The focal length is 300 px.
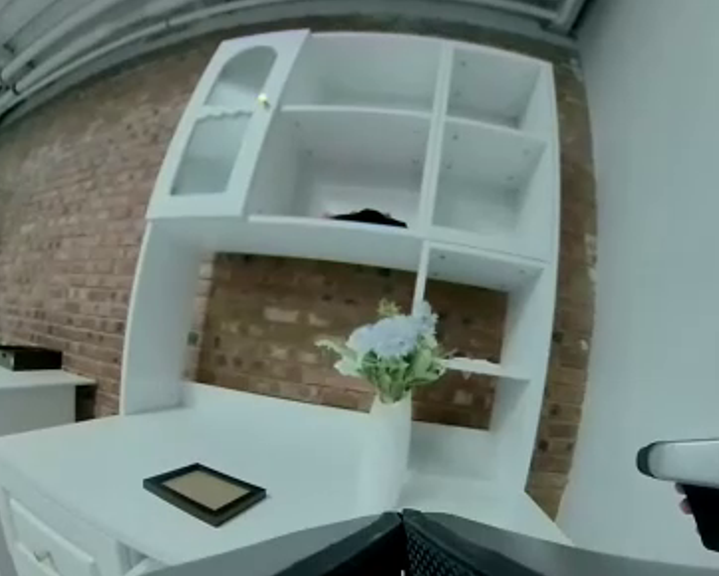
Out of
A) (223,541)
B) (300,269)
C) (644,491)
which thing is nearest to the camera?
(223,541)

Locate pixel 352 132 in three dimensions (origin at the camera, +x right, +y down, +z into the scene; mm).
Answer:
(-23, -417, 796)

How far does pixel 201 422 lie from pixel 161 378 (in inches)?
7.50

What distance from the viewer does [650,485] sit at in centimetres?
39.4

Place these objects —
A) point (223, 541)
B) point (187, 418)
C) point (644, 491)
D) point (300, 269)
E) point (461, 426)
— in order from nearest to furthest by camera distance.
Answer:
point (223, 541) < point (644, 491) < point (187, 418) < point (461, 426) < point (300, 269)

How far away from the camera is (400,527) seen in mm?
79

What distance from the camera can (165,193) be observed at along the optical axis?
28.37 inches

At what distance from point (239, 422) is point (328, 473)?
378 mm

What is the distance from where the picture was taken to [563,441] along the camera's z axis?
719mm

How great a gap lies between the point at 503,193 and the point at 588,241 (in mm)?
345

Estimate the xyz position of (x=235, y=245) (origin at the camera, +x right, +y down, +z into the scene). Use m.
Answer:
(-0.356, -0.131, 0.865)

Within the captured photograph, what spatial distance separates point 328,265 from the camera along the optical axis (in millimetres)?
944

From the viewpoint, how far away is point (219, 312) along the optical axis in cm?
95.7

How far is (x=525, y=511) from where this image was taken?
378 mm

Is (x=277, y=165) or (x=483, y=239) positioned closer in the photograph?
(x=483, y=239)

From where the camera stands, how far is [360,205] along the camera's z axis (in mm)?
906

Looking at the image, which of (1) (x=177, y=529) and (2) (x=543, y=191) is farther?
(2) (x=543, y=191)

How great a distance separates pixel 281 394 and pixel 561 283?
0.948 metres

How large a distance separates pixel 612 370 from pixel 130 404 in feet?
4.323

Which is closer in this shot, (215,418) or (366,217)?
(366,217)

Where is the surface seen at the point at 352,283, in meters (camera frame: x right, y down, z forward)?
(-0.021, -0.016, 0.921)

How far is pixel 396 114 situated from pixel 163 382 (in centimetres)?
93.4

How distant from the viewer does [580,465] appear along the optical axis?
2.148 ft
